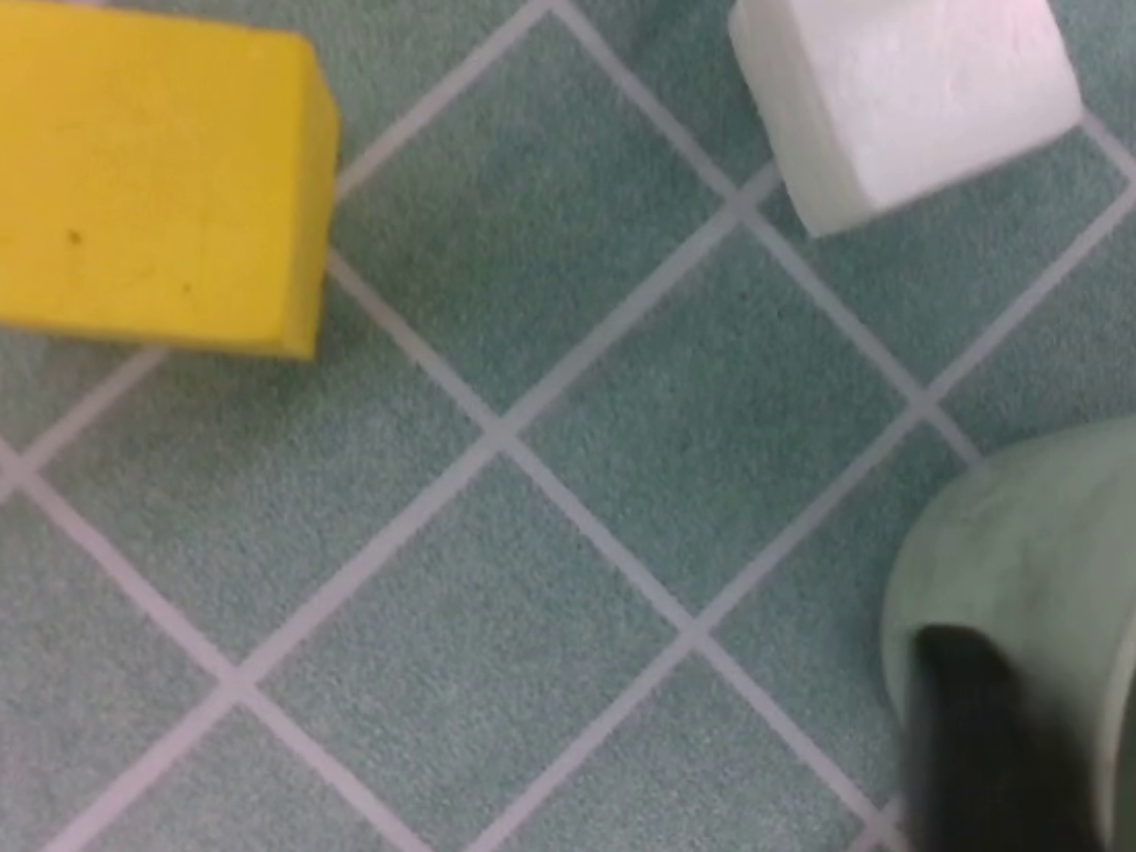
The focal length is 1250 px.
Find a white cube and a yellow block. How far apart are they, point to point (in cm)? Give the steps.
White cube: at (899, 50), depth ≈ 16.6 cm
Yellow block: at (168, 143), depth ≈ 14.9 cm
Offset in the image plane ≈ 9.1 cm
Depth offset = 16.6 − 14.9 = 1.7 cm
Total distance = √(offset in the image plane² + depth offset²) = √(9.1² + 1.7²) = 9.3 cm
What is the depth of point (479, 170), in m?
0.191
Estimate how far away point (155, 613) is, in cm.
17.8
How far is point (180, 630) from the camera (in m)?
0.179
